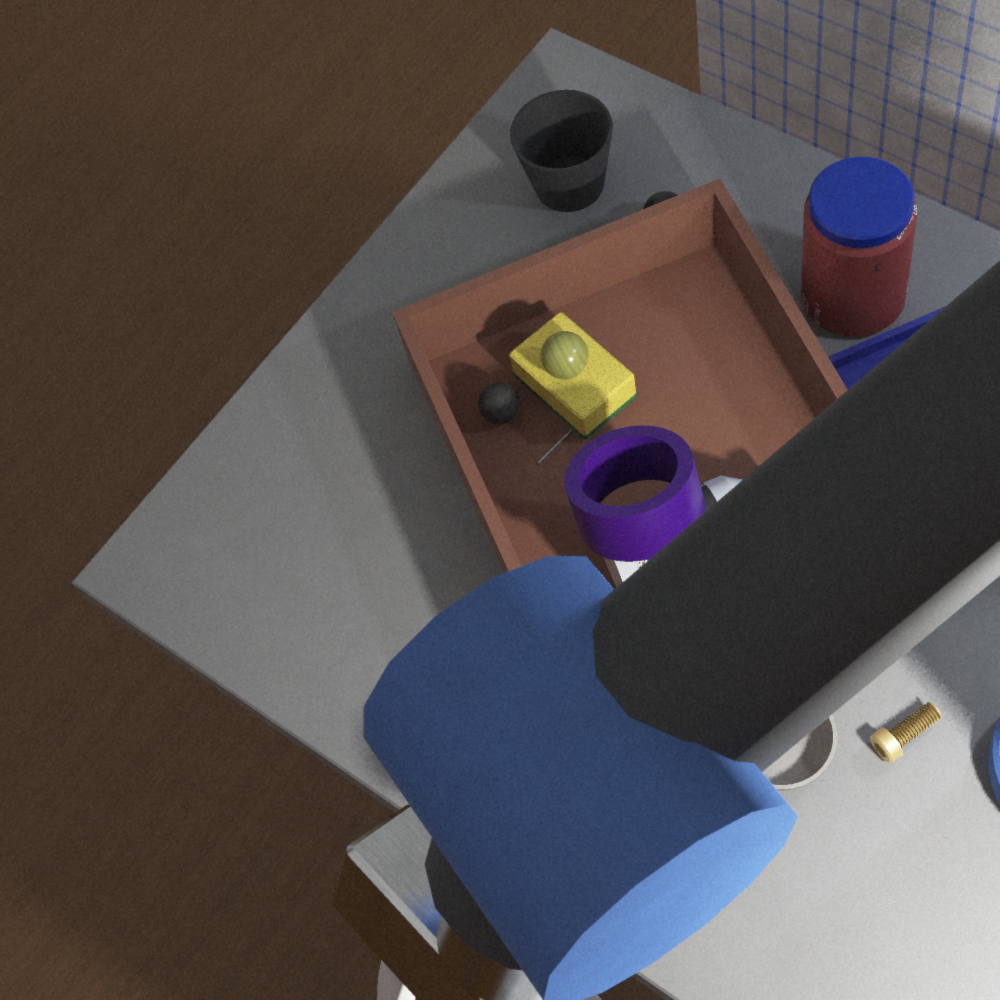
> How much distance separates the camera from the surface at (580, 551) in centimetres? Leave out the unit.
139
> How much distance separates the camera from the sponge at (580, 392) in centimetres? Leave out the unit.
141
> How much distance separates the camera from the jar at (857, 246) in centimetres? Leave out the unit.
134
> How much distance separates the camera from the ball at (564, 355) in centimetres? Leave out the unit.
139
